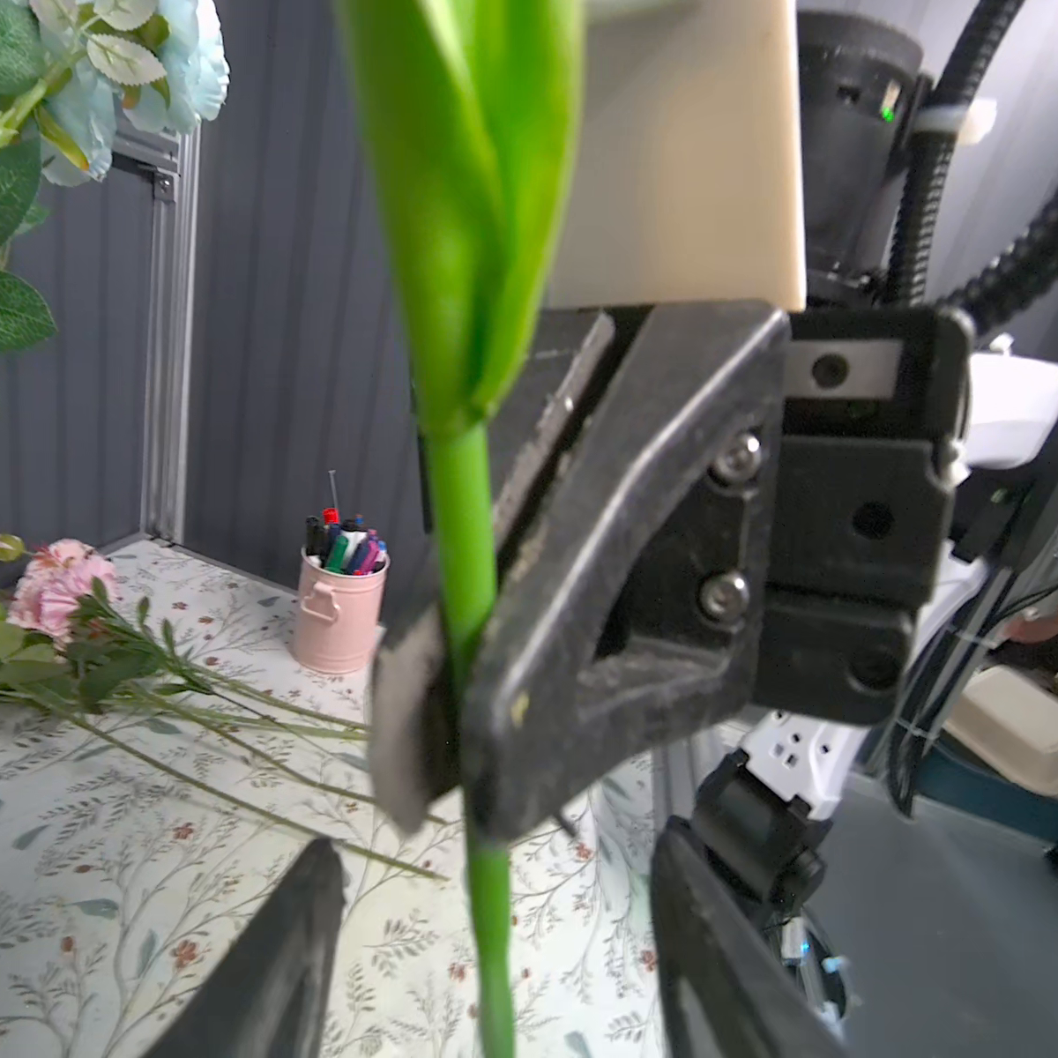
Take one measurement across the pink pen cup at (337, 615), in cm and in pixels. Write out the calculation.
Actual span: about 11.1 cm
Edges: (329, 672), (343, 574)
Span in pixels = sqrt((343 - 329)^2 + (672 - 574)^2) = 99 px
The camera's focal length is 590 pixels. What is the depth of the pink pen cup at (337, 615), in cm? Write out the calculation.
Depth = focal length * actual span / span in pixels = 590 * 11.1 / 99 = 66.2 cm
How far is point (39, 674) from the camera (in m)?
0.47
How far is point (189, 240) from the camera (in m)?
0.73
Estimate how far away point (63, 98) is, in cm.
27.9
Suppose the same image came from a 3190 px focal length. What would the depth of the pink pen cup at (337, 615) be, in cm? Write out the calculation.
Depth = focal length * actual span / span in pixels = 3190 * 11.1 / 99 = 357.7 cm
